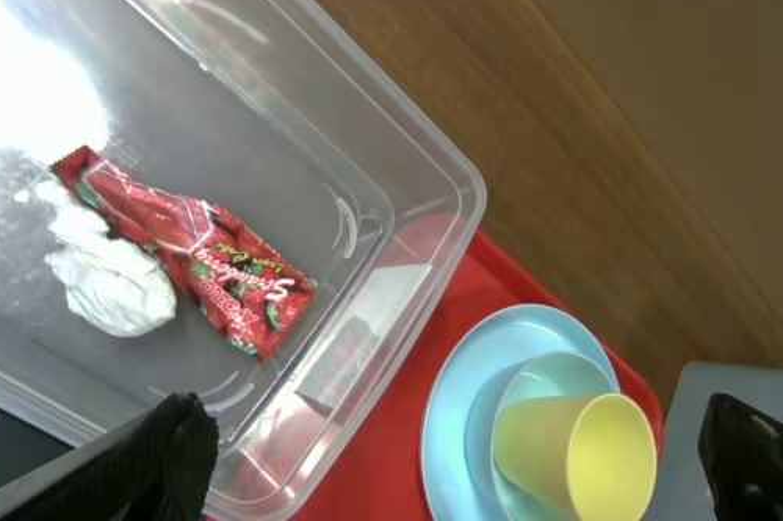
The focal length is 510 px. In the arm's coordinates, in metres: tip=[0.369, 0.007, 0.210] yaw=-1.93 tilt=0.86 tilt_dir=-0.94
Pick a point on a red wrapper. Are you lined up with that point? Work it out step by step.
Red wrapper: pixel (235, 277)
Where the gripper would land if it went straight down: (236, 379)
Error right in the image ≈ -0.008 m
Error up in the image ≈ 0.053 m
Image right, in the arm's axes = (cos(yaw), sin(yaw)) = (cos(-1.93), sin(-1.93)) = (-0.352, -0.936)
Image up, in the arm's axes = (-sin(yaw), cos(yaw)) = (0.936, -0.352)
Move = error right × image right + error up × image up = -0.008 × (-0.352, -0.936) + 0.053 × (0.936, -0.352) = (0.052, -0.011) m
New position = tip + move = (0.369, 0.007) + (0.052, -0.011) = (0.421, -0.004) m
Distance to move = √(0.052² + (-0.011)²) = 0.053 m
Lined up (within 0.02 m)? 0.053 ≥ 0.02, so no
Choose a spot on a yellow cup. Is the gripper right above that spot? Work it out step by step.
Yellow cup: pixel (573, 440)
Where the gripper would land if it went straight down: (236, 379)
Error right in the image ≈ 0.159 m
Error up in the image ≈ -0.031 m
Image right, in the arm's axes = (cos(yaw), sin(yaw)) = (cos(-1.93), sin(-1.93)) = (-0.352, -0.936)
Image up, in the arm's axes = (-sin(yaw), cos(yaw)) = (0.936, -0.352)
Move = error right × image right + error up × image up = 0.159 × (-0.352, -0.936) + (-0.031) × (0.936, -0.352) = (-0.085, -0.138) m
New position = tip + move = (0.369, 0.007) + (-0.085, -0.138) = (0.284, -0.131) m
Distance to move = √((-0.085)² + (-0.138)²) = 0.162 m
Lined up (within 0.02 m)? 0.162 ≥ 0.02, so no
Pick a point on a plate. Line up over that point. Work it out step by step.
Plate: pixel (528, 330)
Where the gripper would land if it went straight down: (236, 379)
Error right in the image ≈ 0.202 m
Error up in the image ≈ 0.033 m
Image right, in the arm's axes = (cos(yaw), sin(yaw)) = (cos(-1.93), sin(-1.93)) = (-0.352, -0.936)
Image up, in the arm's axes = (-sin(yaw), cos(yaw)) = (0.936, -0.352)
Move = error right × image right + error up × image up = 0.202 × (-0.352, -0.936) + 0.033 × (0.936, -0.352) = (-0.040, -0.201) m
New position = tip + move = (0.369, 0.007) + (-0.040, -0.201) = (0.329, -0.194) m
Distance to move = √((-0.040)² + (-0.201)²) = 0.205 m
Lined up already (within 0.02 m)? 0.205 ≥ 0.02, so no
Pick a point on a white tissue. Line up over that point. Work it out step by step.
White tissue: pixel (121, 294)
Where the gripper would land if it went straight down: (236, 379)
Error right in the image ≈ -0.058 m
Error up in the image ≈ 0.038 m
Image right, in the arm's axes = (cos(yaw), sin(yaw)) = (cos(-1.93), sin(-1.93)) = (-0.352, -0.936)
Image up, in the arm's axes = (-sin(yaw), cos(yaw)) = (0.936, -0.352)
Move = error right × image right + error up × image up = -0.058 × (-0.352, -0.936) + 0.038 × (0.936, -0.352) = (0.056, 0.041) m
New position = tip + move = (0.369, 0.007) + (0.056, 0.041) = (0.425, 0.048) m
Distance to move = √(0.056² + 0.041²) = 0.069 m
Lined up already (within 0.02 m)? 0.069 ≥ 0.02, so no
